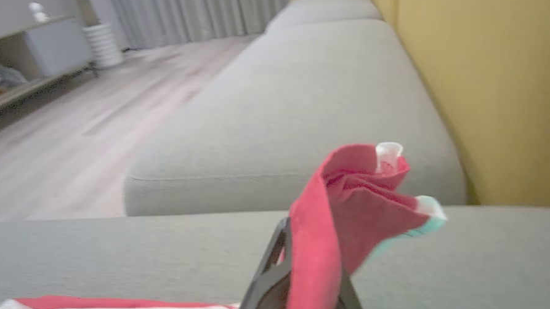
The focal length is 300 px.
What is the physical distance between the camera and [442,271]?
0.212m

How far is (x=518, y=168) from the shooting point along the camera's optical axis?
36.4 cm

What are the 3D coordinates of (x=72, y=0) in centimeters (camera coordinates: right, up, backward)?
(-183.6, 139.3, -307.8)

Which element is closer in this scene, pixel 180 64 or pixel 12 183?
pixel 12 183

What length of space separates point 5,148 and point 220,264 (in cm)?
206.6

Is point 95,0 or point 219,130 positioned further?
point 95,0

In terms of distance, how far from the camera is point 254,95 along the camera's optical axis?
643mm

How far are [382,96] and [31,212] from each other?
1255 mm

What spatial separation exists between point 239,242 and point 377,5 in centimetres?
172.3

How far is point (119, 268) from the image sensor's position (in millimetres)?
268

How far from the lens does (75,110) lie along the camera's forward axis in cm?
210.6

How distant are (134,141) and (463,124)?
1.402 metres

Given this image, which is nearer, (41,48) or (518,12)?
(518,12)

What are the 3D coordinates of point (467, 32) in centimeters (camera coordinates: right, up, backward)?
(31.9, 20.2, -50.9)

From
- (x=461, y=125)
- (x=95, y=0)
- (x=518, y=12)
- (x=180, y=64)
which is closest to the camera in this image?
(x=518, y=12)

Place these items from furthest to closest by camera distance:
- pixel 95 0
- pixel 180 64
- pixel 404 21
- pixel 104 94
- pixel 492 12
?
pixel 95 0
pixel 180 64
pixel 104 94
pixel 404 21
pixel 492 12

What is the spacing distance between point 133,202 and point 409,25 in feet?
3.093

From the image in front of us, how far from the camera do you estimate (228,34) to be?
349.3 cm

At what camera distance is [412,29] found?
3.093 feet

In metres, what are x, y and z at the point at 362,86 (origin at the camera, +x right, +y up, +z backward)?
(0.172, 0.133, -0.614)

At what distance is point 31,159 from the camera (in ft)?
5.072

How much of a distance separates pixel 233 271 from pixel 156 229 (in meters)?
0.120

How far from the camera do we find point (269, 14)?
10.935ft
